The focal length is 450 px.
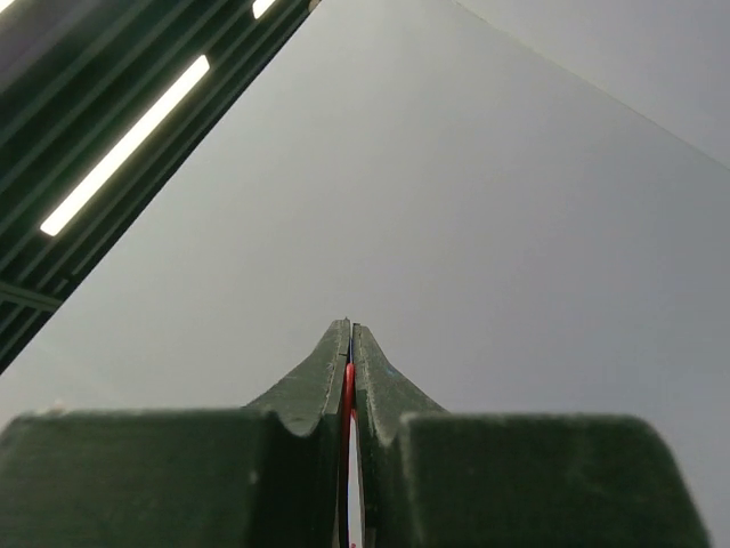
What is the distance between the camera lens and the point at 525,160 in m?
0.709

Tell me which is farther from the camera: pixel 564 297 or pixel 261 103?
pixel 261 103

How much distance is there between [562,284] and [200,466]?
2.333 feet

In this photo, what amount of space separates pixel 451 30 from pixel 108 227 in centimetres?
224.3

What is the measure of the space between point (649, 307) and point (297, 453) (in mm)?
765

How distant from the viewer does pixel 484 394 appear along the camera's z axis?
62.4 centimetres

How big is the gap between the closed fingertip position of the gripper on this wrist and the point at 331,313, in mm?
489

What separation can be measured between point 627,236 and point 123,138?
7.314ft

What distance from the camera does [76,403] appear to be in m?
0.585

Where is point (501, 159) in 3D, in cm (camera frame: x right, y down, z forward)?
(23.1, -18.8, 70.8)

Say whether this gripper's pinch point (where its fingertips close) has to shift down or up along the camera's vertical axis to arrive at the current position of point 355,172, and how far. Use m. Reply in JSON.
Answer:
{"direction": "up", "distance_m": 0.179}

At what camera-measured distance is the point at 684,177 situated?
0.717 m

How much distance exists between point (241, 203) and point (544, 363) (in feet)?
1.639

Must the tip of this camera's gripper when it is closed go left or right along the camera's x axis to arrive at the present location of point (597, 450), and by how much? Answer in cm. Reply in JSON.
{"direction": "right", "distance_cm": 1.9}

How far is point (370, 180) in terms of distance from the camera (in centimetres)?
68.6

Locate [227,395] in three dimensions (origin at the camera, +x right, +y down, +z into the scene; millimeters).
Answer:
(-173, 158, 602)

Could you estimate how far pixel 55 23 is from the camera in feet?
5.135

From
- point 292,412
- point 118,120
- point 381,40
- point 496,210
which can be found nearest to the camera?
point 292,412

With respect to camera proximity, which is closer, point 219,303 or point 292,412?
point 292,412

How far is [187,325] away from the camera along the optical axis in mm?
620

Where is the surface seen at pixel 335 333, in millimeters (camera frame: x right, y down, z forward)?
(-6, 16, 129)

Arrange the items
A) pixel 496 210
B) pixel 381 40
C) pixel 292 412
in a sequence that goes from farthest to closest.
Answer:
pixel 381 40 → pixel 496 210 → pixel 292 412

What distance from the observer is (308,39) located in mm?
741

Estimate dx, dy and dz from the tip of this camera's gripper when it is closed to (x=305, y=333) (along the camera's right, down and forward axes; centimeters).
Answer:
(-7.0, 6.0, 47.7)

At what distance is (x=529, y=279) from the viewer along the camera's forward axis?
2.181 ft

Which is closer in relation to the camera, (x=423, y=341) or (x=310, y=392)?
(x=310, y=392)

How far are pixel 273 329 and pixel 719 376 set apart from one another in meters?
0.648
